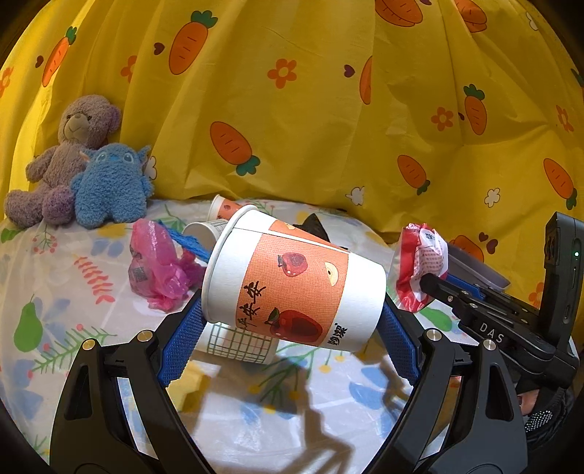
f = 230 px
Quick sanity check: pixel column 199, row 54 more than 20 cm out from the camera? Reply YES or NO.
YES
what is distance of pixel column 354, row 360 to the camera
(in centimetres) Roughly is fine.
22 cm.
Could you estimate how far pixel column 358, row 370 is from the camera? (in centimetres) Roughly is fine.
That's 20 cm.
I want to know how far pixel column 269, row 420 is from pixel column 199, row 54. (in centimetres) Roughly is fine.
It's about 58 cm.
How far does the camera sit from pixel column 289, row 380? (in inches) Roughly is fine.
About 7 in from the camera.
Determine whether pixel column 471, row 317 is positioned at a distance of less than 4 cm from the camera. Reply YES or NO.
NO
